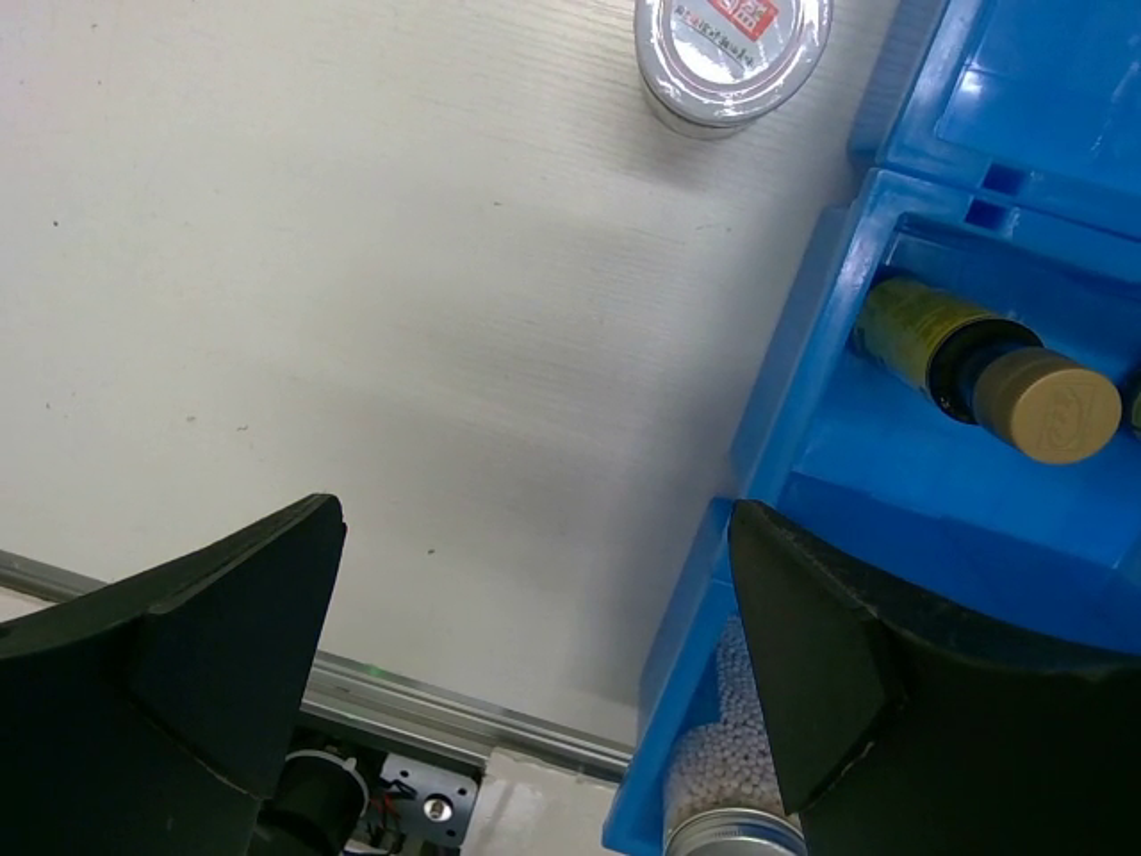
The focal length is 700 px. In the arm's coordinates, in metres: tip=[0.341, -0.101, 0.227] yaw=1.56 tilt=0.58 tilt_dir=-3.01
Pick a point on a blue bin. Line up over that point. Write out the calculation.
Blue bin: at (1020, 539)
Spot straight below the gripper: (590, 338)
Error right in the image ≈ 0.222 m
Error up in the image ≈ -0.098 m
Image right, in the arm's axes = (cos(yaw), sin(yaw)) = (cos(1.56), sin(1.56)) = (0.011, 1.000)
Image up, in the arm's axes = (-sin(yaw), cos(yaw)) = (-1.000, 0.011)
Move = error right * image right + error up * image up = 0.222 * (0.011, 1.000) + (-0.098) * (-1.000, 0.011) = (0.100, 0.221) m
Goal = tip + move = (0.341, -0.101) + (0.100, 0.221) = (0.441, 0.120) m
Distance to move = sqrt(0.100^2 + 0.221^2) = 0.243 m
Lined up to begin with (within 0.02 m)? 0.243 >= 0.02, so no
